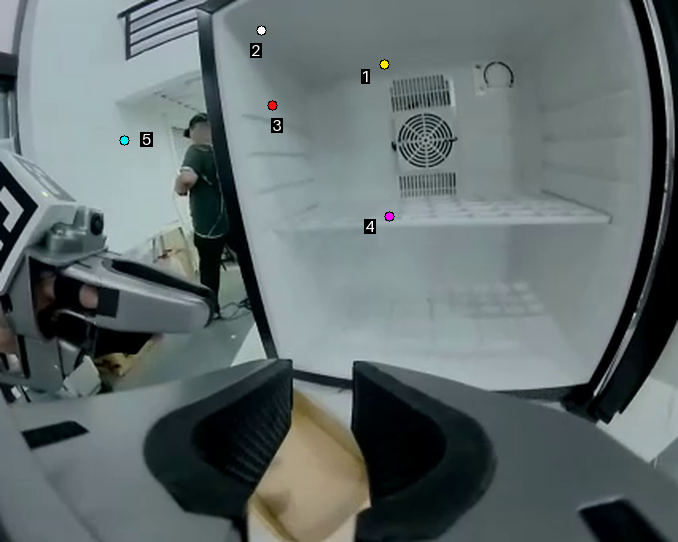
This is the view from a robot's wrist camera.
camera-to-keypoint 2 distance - 17.4 centimetres.
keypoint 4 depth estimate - 24.7 centimetres.
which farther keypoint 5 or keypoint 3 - Keypoint 5.
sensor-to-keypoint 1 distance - 28.2 centimetres.
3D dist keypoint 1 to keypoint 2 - 19.1 centimetres.
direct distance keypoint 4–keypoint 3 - 19.1 centimetres.
